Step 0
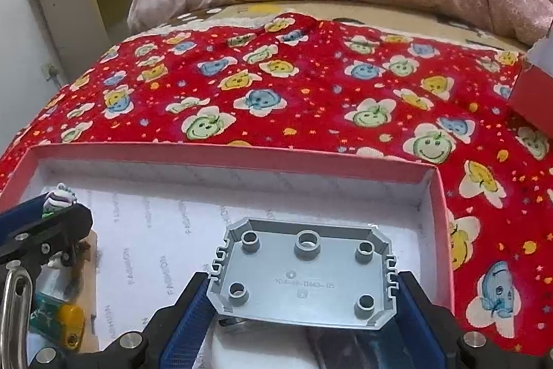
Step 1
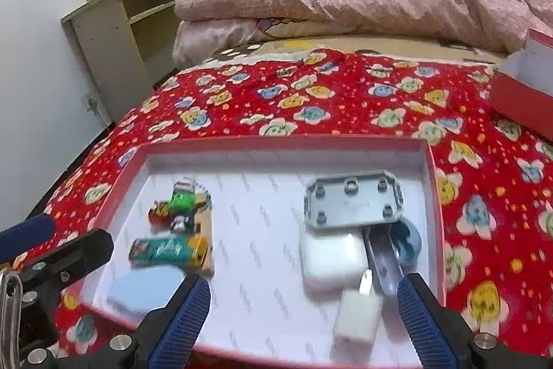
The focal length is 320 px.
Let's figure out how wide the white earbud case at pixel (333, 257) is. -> about 0.043 metres
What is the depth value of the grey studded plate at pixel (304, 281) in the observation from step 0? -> about 0.113 metres
